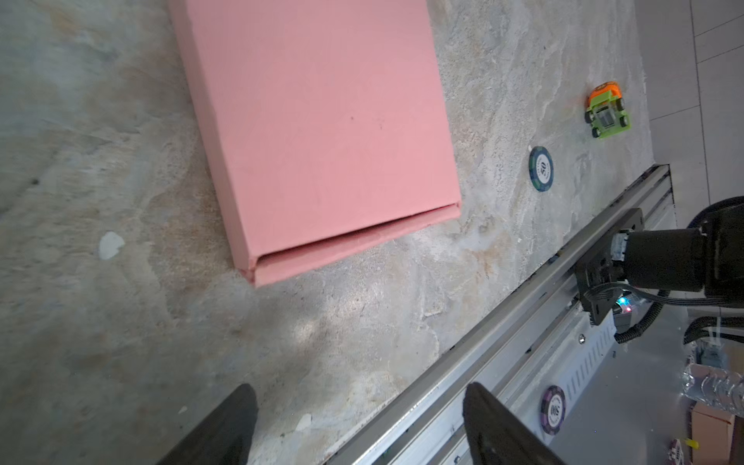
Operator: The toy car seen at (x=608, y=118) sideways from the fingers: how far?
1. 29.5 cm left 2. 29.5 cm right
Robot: 2.
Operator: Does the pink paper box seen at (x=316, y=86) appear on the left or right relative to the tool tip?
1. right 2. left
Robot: 2.
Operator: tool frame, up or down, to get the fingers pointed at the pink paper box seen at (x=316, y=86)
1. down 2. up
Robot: 2.
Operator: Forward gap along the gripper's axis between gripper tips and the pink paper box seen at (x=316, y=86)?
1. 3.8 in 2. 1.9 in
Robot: 2.
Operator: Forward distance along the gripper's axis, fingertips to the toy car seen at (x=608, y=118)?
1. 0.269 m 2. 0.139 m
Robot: 1.
